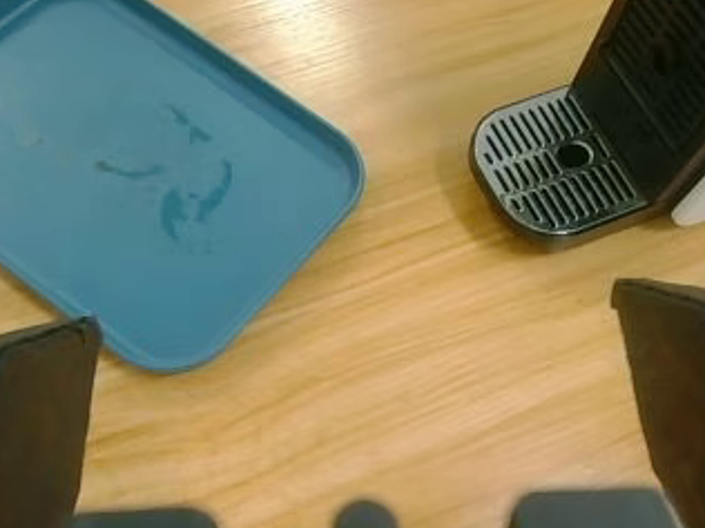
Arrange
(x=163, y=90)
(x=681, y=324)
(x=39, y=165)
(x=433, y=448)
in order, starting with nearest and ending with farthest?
1. (x=681, y=324)
2. (x=433, y=448)
3. (x=39, y=165)
4. (x=163, y=90)

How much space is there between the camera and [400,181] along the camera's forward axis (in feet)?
1.24

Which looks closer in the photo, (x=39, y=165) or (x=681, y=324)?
(x=681, y=324)

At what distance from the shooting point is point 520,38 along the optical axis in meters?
0.44

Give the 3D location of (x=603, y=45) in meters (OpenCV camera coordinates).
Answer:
(0.126, -0.108, 0.354)

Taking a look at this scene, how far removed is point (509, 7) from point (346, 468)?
312 millimetres

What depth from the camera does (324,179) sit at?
14.68 inches

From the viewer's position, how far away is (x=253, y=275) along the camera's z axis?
34.1 cm

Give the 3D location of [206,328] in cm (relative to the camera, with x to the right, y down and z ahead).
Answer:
(-7.2, 3.2, 32.5)

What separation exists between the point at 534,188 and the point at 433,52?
12.2 cm

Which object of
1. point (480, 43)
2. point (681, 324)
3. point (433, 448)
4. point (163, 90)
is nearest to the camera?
point (681, 324)

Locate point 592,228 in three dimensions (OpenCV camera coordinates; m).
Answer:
(0.123, -0.018, 0.348)

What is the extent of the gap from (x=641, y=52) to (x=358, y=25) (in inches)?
6.76

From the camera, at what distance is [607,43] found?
1.148 feet

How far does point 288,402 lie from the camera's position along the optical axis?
1.025ft

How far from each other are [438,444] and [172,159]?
208 millimetres

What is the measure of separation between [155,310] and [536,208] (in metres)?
0.20

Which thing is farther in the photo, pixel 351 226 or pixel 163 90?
pixel 163 90

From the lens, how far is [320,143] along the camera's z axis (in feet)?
1.26

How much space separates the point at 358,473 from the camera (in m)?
0.30

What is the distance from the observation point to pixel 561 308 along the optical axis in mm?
350

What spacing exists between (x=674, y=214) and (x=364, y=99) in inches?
7.24

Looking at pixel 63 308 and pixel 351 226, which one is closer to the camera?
pixel 63 308
